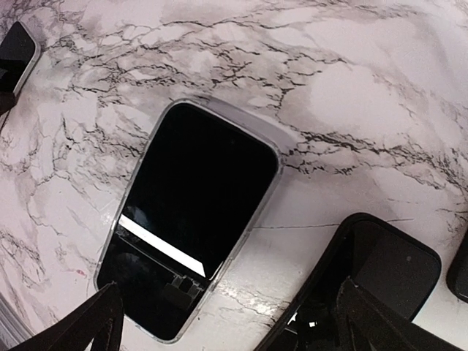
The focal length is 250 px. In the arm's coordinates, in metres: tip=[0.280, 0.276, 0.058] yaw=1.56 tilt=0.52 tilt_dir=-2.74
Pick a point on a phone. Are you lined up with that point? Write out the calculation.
Phone: at (207, 173)
Spot straight below the gripper: (248, 264)
Offset right in the picture: about -0.021 m
Offset up in the picture: about 0.053 m
Picture right, in the arm's axes = (cos(yaw), sin(yaw)) = (cos(1.56), sin(1.56)) = (0.011, 1.000)
Picture up, in the arm's axes = (-sin(yaw), cos(yaw)) = (-1.000, 0.011)
Move = offset right * picture right + offset up * picture up = -0.021 * (0.011, 1.000) + 0.053 * (-1.000, 0.011) = (-0.053, -0.020) m
Target = tip + move = (0.280, 0.276) + (-0.053, -0.020) = (0.227, 0.256) m
Distance to move = sqrt((-0.053)^2 + (-0.020)^2) = 0.057 m
Lined up (within 0.02 m)? 0.057 >= 0.02, so no
